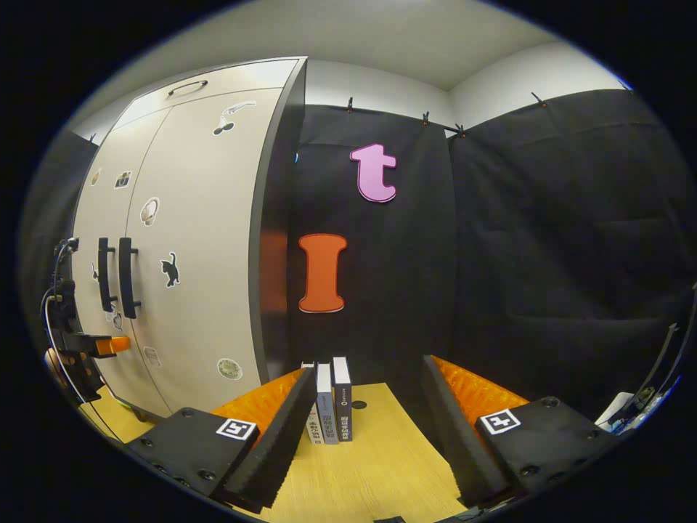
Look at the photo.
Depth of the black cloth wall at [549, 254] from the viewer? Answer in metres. Around 0.520 metres
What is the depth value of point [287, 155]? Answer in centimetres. Around 48.2 centimetres
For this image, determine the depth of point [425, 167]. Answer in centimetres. Around 88.6 centimetres
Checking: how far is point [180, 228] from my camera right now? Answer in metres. Around 0.287 metres
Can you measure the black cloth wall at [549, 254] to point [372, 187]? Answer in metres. Around 0.706 metres
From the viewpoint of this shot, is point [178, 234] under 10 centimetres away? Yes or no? No
